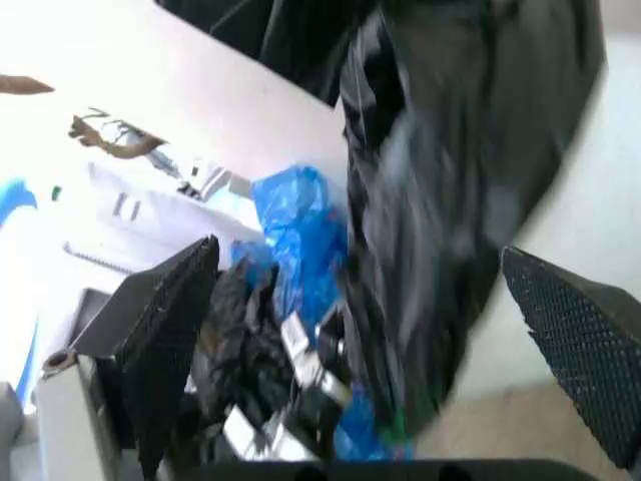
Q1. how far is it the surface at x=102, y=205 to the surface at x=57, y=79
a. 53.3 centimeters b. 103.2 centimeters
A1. b

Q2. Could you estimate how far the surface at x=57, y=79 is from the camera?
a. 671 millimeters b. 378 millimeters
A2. a

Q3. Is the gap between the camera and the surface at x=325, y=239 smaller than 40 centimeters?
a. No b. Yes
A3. a

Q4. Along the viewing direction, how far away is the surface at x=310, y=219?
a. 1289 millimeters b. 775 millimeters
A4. b

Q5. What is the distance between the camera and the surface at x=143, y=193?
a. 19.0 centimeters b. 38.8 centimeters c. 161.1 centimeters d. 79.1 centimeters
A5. c

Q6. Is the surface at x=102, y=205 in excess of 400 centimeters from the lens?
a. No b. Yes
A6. a

